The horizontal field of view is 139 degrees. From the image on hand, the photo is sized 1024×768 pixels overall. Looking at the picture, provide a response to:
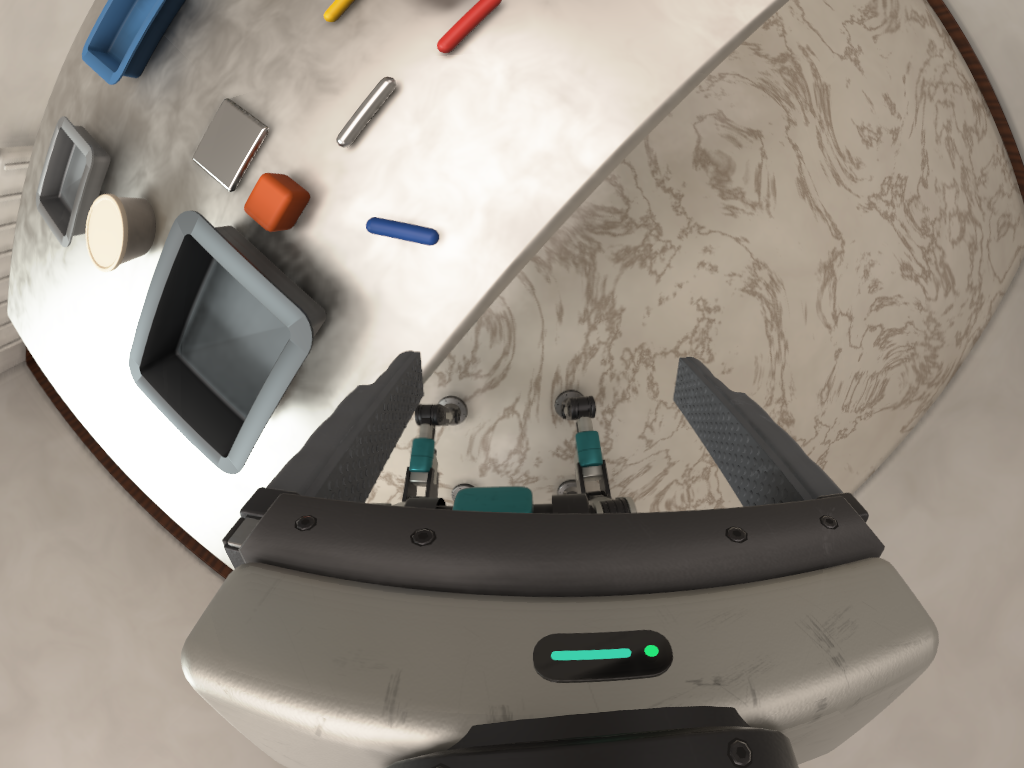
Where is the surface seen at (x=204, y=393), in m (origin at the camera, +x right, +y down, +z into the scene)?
(-0.421, 0.013, 0.471)

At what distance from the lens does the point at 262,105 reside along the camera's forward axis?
1.141 ft

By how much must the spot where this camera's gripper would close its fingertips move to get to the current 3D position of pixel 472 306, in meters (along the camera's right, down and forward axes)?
(-0.061, -0.077, 0.226)

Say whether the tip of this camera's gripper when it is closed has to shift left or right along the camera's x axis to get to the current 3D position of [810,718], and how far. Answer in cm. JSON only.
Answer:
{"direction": "right", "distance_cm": 2.2}

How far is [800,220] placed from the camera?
3.444 ft

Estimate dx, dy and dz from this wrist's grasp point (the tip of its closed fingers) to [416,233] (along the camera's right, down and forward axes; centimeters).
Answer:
(-11.3, -14.4, 18.2)

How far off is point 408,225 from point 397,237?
17 mm

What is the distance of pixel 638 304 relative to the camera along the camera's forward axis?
1194 mm

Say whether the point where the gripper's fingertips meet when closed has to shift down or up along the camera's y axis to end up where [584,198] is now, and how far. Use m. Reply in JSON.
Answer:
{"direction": "up", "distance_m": 0.183}

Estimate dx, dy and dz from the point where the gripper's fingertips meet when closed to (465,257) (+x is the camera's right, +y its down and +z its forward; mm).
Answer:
(-67, -125, 207)

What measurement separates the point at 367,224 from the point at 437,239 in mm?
75

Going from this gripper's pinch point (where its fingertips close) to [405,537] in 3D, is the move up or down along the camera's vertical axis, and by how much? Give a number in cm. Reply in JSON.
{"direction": "down", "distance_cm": 3.2}

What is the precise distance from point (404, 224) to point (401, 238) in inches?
0.57

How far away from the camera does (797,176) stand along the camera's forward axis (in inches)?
39.24

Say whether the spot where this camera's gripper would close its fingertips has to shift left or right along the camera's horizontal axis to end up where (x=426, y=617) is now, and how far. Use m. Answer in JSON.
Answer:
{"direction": "left", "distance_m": 0.032}

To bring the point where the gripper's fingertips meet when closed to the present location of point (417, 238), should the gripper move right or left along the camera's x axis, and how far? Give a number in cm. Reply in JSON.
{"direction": "left", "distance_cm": 11.3}

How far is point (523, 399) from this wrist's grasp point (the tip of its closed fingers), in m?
1.122

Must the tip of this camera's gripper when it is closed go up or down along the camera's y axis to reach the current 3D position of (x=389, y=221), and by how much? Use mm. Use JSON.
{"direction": "up", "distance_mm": 159}

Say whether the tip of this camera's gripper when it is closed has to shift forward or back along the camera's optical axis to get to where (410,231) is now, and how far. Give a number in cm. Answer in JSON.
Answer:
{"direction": "forward", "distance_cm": 18.2}

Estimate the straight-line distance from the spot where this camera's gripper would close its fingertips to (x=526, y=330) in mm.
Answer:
1047
